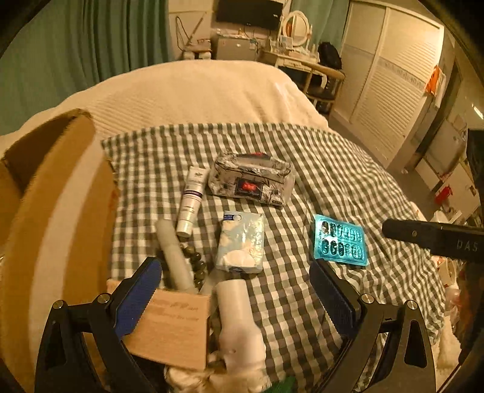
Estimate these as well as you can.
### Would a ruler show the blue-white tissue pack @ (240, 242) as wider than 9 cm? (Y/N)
N

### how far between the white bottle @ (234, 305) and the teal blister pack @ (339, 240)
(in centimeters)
Somewhere around 17.3 cm.

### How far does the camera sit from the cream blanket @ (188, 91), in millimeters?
The depth is 366 mm.

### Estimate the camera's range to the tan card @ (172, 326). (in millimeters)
Estimated at 122 mm.

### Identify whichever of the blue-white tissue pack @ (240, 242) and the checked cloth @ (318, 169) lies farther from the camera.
It would be the checked cloth.

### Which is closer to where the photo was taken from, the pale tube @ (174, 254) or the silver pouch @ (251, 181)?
The pale tube is closest.

